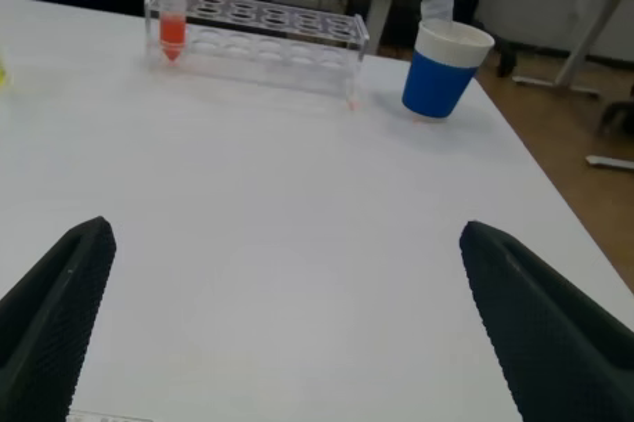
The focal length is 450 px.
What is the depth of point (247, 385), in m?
0.242
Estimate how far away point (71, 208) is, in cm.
32.4
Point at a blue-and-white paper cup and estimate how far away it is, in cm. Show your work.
Position in the image: (453, 46)
Opposite edges: (413, 62), (472, 76)
Apparent span = sqrt((472 - 413)^2 + (76 - 62)^2) = 61 px
Physical span: about 6.2 cm
Distance = focal length * physical span / apparent span = 450 * 6.2 / 61 = 45.7 cm
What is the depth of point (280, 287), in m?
0.297
